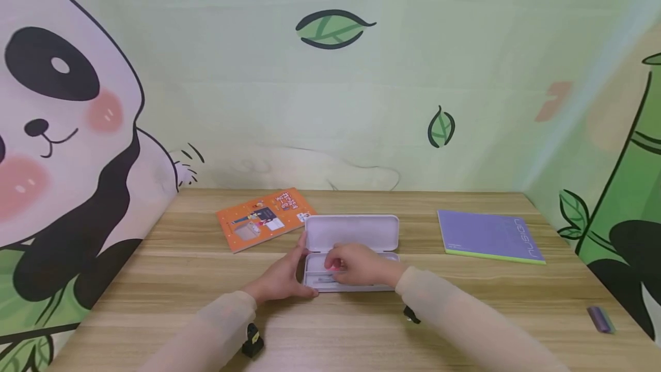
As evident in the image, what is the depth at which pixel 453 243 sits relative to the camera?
0.628 m

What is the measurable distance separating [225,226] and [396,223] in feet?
1.337

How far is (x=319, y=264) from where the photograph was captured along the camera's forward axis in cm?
57.3

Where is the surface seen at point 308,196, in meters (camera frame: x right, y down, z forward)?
(-0.078, 0.035, 0.788)

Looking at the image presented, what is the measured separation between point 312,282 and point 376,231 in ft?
0.589

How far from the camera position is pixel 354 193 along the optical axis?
0.794 m

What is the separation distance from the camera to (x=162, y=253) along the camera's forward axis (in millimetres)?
600

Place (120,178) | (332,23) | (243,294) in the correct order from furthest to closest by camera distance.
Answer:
(120,178) > (332,23) > (243,294)

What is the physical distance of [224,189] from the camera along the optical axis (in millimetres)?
792

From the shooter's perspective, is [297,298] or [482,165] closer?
[297,298]

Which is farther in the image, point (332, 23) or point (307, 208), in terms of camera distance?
point (307, 208)

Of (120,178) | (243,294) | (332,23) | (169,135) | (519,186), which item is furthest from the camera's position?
(519,186)

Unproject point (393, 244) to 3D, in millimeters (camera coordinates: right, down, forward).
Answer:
(129, 142, 589)

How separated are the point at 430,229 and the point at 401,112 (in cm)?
32.4

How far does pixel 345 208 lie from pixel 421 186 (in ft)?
0.784

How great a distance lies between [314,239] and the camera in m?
0.592

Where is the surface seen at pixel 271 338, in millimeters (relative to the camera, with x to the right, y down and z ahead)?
(-109, 292, 459)

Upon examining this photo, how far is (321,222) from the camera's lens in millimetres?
587

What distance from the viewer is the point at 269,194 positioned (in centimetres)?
76.0

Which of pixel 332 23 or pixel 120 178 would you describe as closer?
pixel 332 23

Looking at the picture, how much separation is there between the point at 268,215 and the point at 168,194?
306mm

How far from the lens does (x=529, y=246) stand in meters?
0.620

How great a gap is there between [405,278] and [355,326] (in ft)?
0.523
